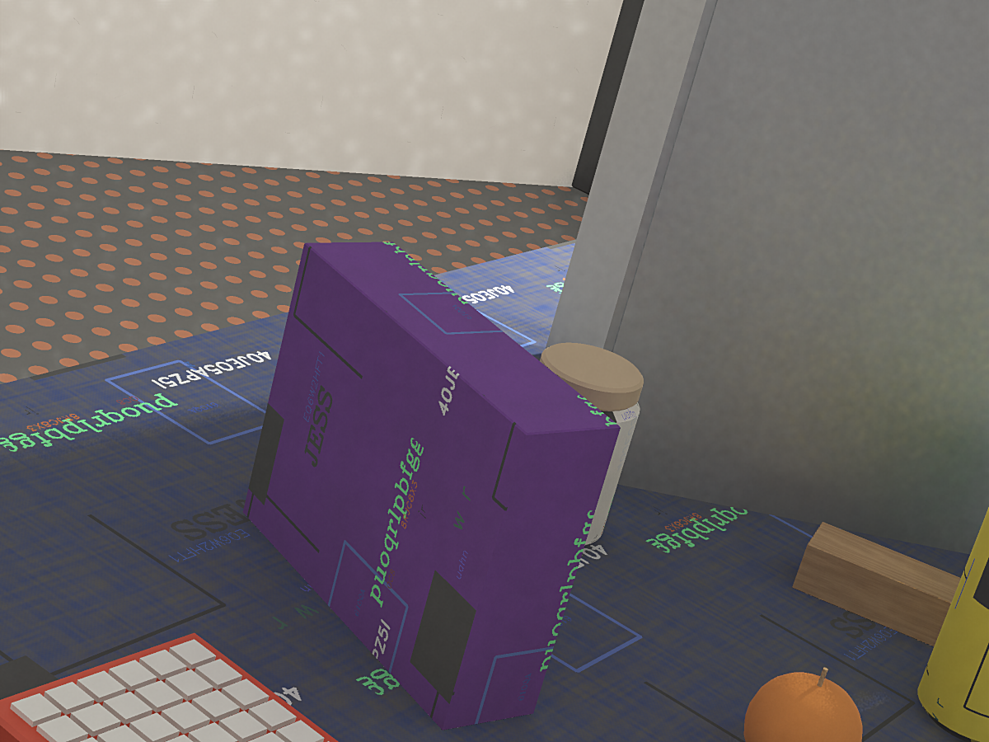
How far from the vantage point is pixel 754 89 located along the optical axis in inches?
48.67

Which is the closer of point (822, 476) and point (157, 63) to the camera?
point (822, 476)

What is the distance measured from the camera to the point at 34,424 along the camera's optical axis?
1.22m

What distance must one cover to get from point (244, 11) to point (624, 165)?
7.965ft

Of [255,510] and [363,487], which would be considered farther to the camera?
[255,510]

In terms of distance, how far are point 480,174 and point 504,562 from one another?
3097 millimetres

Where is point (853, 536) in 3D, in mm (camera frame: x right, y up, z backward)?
(220, -101, -1284)

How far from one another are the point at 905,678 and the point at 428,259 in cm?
247.3

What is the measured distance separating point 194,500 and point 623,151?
38.1 cm

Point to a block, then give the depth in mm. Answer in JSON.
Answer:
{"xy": [876, 583], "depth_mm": 1249}

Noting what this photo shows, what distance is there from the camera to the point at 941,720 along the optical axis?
1155 mm

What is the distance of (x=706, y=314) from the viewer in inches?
50.99

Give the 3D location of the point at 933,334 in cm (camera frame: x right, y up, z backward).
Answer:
(27.4, 2.3, -130.9)

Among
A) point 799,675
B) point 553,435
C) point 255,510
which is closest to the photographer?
point 553,435

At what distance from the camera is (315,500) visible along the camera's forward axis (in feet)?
3.68

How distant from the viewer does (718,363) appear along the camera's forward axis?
1310mm

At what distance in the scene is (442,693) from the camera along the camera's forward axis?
1035 millimetres

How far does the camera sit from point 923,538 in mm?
1371
